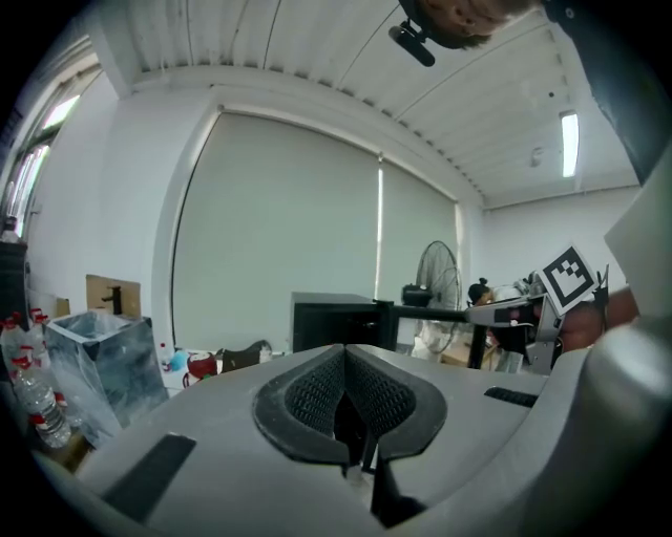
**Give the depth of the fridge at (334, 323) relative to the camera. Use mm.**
Approximately 583 mm.

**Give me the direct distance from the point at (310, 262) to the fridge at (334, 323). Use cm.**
About 76.7 cm apart.

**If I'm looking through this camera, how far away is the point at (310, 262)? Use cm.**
About 127.3 cm.

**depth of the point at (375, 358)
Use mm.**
I'd estimate 87 mm.

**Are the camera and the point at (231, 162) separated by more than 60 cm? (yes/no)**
yes

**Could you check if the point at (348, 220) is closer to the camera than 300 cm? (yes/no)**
yes

